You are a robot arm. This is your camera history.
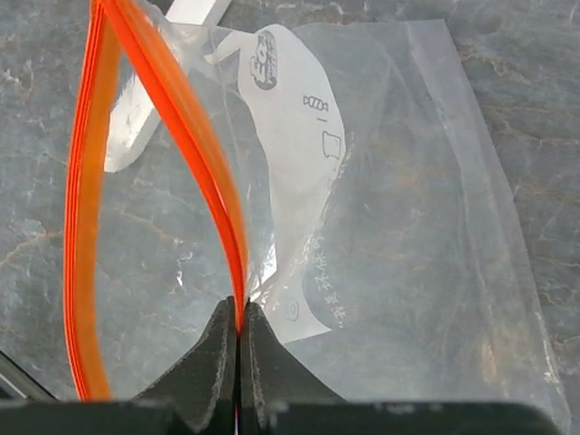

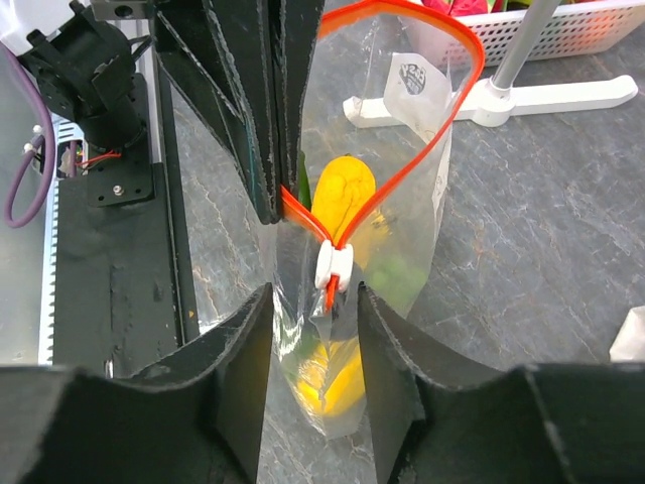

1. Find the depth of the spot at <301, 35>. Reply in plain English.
About 0.119 m.
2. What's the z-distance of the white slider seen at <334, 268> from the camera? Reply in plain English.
I'd say 0.131 m.
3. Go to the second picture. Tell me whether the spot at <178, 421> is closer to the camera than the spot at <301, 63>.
yes
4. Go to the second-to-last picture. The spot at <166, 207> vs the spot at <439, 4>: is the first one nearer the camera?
no
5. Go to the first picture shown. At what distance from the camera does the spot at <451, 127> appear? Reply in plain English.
Its depth is about 0.312 m.
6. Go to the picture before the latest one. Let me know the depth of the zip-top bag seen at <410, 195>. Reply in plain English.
Close to 0.317 m.
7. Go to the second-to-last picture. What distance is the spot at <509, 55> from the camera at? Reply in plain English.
Approximately 0.304 m.
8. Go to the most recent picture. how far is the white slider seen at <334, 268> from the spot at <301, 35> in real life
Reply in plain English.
Best guess: 0.073 m.
